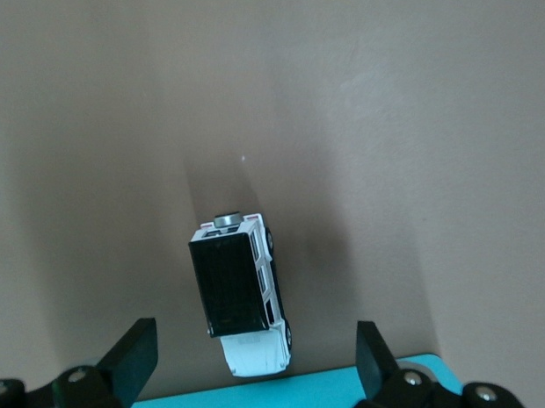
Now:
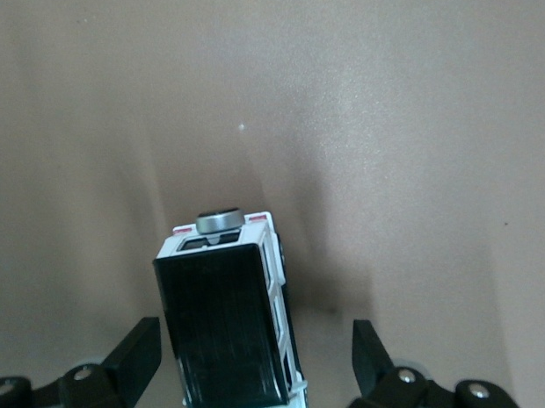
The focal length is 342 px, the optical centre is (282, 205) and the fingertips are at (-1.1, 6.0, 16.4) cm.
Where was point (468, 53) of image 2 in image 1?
[396, 107]
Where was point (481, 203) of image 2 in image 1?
[406, 206]
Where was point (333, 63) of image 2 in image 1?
[302, 115]
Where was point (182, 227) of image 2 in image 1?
[205, 224]
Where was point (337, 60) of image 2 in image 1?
[305, 113]
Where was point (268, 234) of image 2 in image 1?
[257, 227]
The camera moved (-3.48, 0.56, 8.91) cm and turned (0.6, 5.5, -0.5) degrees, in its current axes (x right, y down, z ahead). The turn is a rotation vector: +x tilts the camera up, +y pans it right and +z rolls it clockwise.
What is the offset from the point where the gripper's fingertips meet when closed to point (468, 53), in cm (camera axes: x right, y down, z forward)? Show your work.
In image 1: (396, 107)
Lens distortion: small
Corrected for the turn = (396, 107) rotated by (-0.6, -5.5, 0.5) degrees = (361, 114)
Disparity in x = 361 - 468 = -107 px
Pixels from centre = 361 - 282 = 79 px
Depth = (focal length × move right - pixels from centre × move ahead) / disparity = (342 × (-3.48) - 79 × 8.91) / (-107) = (-1190.16 - 703.89) / (-107) = -1894.05 / (-107) = 17.7 cm
Right of the camera ≈ 9.7 cm
Down from the camera ≈ -8.0 cm
From the fingertips = (right, down, depth) - fingertips = (9.7, -8.0, 17.7) - (-1.1, 6.0, 16.4) = (10.8, -14.0, 1.3) cm
Between the fingers? no
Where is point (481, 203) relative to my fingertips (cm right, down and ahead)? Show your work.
In image 1: (406, 206)
Lens distortion: small
Corrected for the turn = (406, 206) rotated by (-0.6, -5.5, 0.5) degrees = (370, 210)
Disparity in x = 370 - 481 = -111 px
Pixels from centre = 370 - 282 = 88 px
Depth = (focal length × move right - pixels from centre × move ahead) / disparity = (342 × (-3.48) - 88 × 8.91) / (-111) = (-1190.16 - 784.08) / (-111) = -1974.24 / (-111) = 17.8 cm
Right of the camera = (x - centre x) × depth / focal length = (481 - 282) × 17.8 / 342 = 10.4 cm
Down from the camera = (y - centre y) × depth / focal length = (203 - 205) × 17.8 / 342 = -0.1 cm
From the fingertips = (right, down, depth) - fingertips = (10.4, -0.1, 17.8) - (-1.1, 6.0, 16.4) = (11.5, -6.1, 1.4) cm
Between the fingers? no
